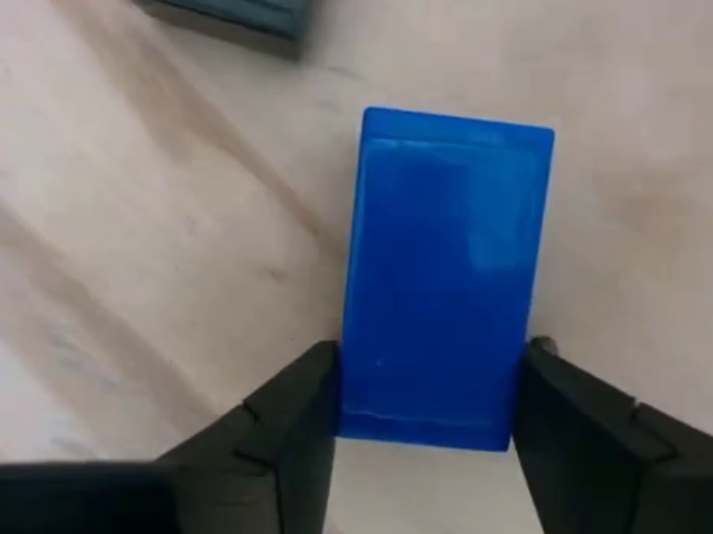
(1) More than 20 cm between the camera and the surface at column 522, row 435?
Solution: no
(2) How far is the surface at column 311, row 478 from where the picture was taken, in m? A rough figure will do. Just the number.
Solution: 0.08
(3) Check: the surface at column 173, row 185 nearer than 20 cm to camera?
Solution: yes
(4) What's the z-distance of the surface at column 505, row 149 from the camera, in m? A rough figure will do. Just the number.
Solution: 0.09
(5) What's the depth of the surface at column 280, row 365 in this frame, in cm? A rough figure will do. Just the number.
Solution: 12
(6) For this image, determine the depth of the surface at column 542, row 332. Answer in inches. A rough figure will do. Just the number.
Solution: 5
